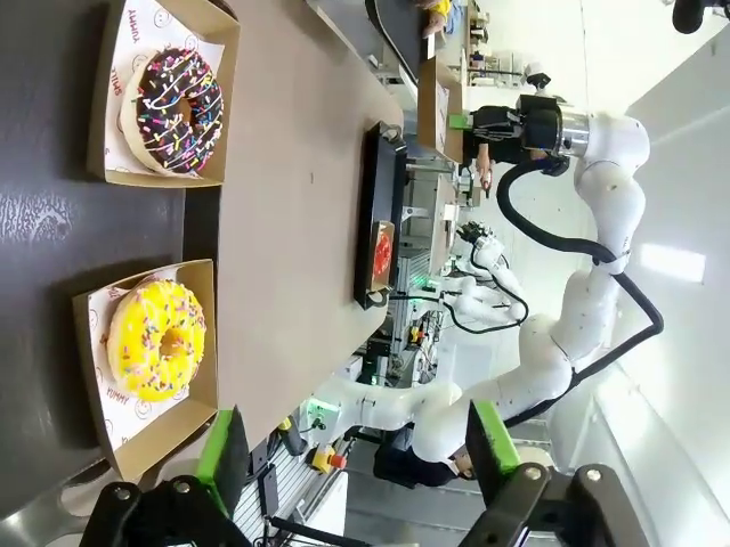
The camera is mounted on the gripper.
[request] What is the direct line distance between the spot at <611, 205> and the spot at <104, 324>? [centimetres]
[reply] Looks like 64.8 centimetres.
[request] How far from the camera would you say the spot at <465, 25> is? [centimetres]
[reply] Its depth is about 354.9 centimetres.
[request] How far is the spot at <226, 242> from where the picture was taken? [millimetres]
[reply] I'd estimate 399 millimetres.
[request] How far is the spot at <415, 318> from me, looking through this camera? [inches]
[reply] It's roughly 103.9 inches from the lens.
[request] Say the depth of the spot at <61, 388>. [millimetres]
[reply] 215 millimetres.
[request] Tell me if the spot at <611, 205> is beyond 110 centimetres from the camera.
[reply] no
